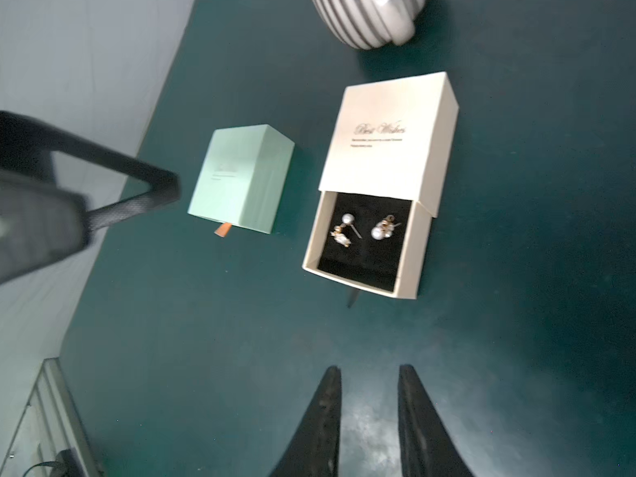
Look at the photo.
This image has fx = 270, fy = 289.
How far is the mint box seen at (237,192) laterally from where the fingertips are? 118 mm to the left.
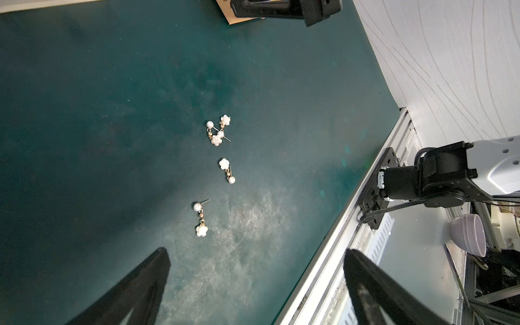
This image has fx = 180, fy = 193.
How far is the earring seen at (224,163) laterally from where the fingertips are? 39 mm to the left.
